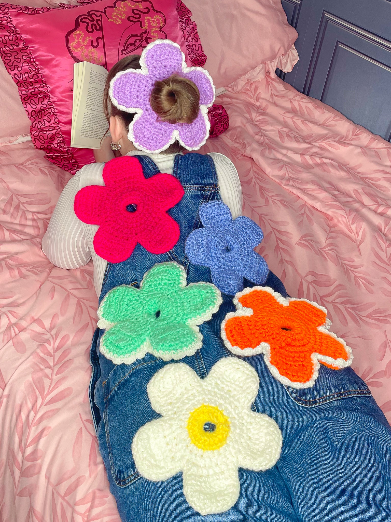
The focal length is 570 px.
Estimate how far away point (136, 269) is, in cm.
94.3
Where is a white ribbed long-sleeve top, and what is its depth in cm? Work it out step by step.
Pixel: (81, 235)
Edge pixels: (42, 243), (234, 167)
Size in the image = √((234 − 42)² + (243 − 167)²) = 206 px
True size ≈ 37.7 cm
Distance = focal length × true size / size in the image = 570 × 37.7 / 206 = 104.3 cm
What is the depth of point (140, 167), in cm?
97.6
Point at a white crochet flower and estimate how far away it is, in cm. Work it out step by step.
Pixel: (207, 432)
Edge pixels: (200, 513), (219, 360)
Size in the image = √((219 − 200)² + (513 − 360)²) = 154 px
True size ≈ 21.3 cm
Distance = focal length × true size / size in the image = 570 × 21.3 / 154 = 78.8 cm
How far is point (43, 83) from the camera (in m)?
1.196
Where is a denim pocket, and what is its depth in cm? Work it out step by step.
Pixel: (127, 413)
Edge pixels: (117, 484), (135, 361)
Size in the image = √((135 − 117)² + (484 − 361)²) = 124 px
True size ≈ 18.1 cm
Distance = focal length × true size / size in the image = 570 × 18.1 / 124 = 83.2 cm
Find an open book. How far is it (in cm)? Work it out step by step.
Pixel: (88, 105)
Edge pixels: (87, 148), (88, 61)
Size in the image = √((88 − 87)² + (148 − 61)²) = 87 px
True size ≈ 18.2 cm
Distance = focal length × true size / size in the image = 570 × 18.2 / 87 = 119.2 cm
